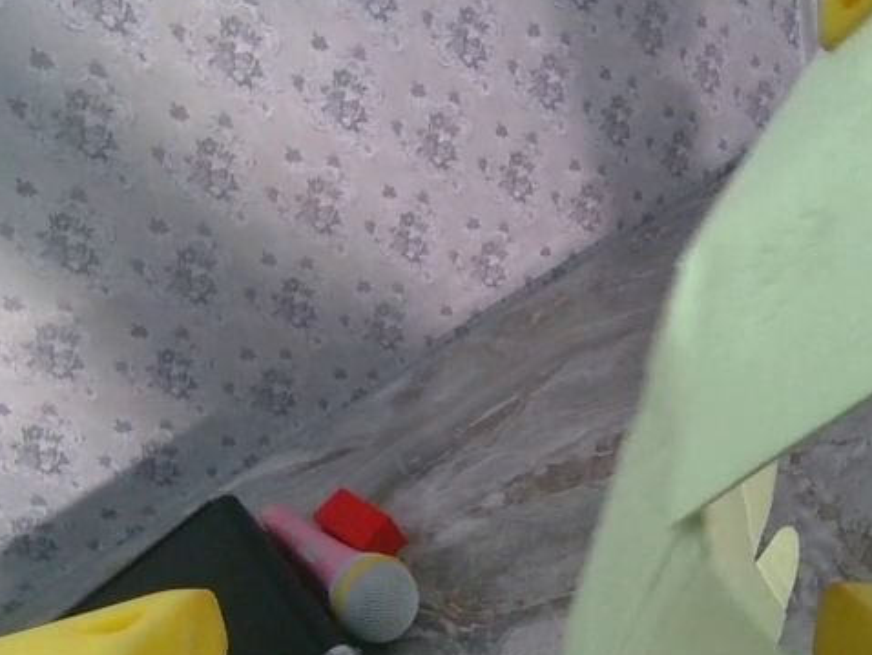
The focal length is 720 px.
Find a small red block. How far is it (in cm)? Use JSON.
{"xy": [360, 519], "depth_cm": 49.1}
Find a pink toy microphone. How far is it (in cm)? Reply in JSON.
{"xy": [351, 568], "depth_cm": 43.4}
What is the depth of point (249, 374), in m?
0.63
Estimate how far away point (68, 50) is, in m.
0.47
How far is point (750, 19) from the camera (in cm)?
71.2
